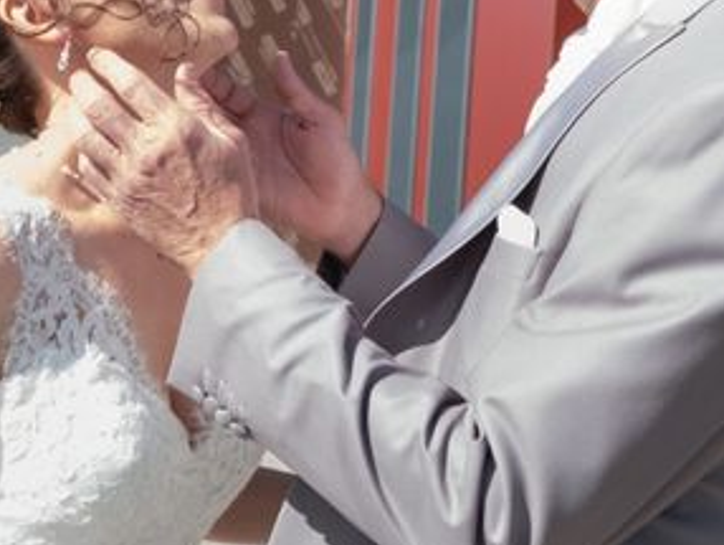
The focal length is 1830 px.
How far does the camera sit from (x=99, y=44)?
2.47 meters

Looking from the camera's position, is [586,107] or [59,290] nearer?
[586,107]

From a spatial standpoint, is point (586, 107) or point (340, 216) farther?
point (340, 216)

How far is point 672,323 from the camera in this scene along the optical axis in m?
1.38

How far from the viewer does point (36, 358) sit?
232 centimetres

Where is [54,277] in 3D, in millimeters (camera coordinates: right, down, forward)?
(-398, 7, 2354)

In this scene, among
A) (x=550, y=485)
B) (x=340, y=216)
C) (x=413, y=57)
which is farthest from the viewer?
(x=413, y=57)

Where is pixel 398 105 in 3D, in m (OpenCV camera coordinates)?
(0.24, -1.09, 11.97)

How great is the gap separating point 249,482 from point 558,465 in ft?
4.53

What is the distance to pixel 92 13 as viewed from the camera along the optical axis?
2470mm

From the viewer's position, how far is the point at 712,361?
1.40 metres

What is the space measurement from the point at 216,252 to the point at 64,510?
805mm

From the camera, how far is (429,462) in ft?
4.65

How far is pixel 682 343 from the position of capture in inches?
54.5

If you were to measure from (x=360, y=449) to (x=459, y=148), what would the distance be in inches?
308

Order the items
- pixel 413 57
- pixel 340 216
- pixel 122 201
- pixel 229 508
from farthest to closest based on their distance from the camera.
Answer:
1. pixel 413 57
2. pixel 229 508
3. pixel 340 216
4. pixel 122 201

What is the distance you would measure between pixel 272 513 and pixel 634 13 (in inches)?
47.3

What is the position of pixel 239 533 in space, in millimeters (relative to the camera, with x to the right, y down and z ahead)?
(-180, 381, 2689)

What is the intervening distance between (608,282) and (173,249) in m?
0.44

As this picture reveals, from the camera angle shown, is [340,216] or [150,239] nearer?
[150,239]

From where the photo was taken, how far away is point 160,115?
1.69 metres

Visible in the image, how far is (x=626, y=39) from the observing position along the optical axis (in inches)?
64.0

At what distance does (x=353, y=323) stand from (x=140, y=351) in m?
0.99
